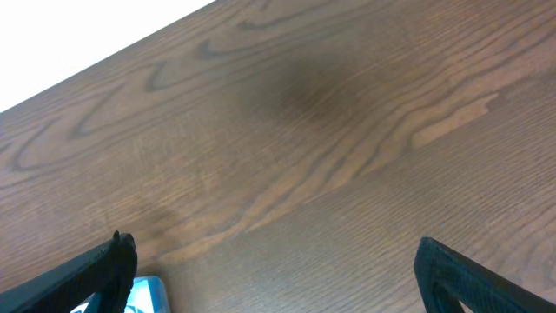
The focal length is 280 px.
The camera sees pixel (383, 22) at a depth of 387 millimeters.
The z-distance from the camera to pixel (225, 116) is 388 millimeters.
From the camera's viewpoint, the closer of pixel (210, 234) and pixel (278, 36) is pixel (210, 234).
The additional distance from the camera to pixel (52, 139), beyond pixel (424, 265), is 336 millimeters.
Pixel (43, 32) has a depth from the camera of 367 millimeters.
